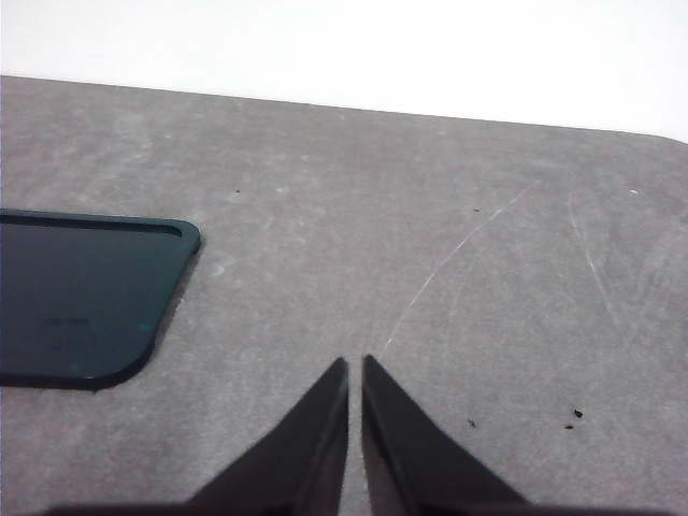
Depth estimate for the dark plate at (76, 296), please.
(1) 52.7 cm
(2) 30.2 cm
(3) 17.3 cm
2
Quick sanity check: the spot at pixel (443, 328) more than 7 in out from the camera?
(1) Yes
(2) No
1
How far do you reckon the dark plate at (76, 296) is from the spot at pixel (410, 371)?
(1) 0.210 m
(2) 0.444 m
1
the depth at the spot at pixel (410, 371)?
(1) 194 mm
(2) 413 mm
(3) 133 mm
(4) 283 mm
4
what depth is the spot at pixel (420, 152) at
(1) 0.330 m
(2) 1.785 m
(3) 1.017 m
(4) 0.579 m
4
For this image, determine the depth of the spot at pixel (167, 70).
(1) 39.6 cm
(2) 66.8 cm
2
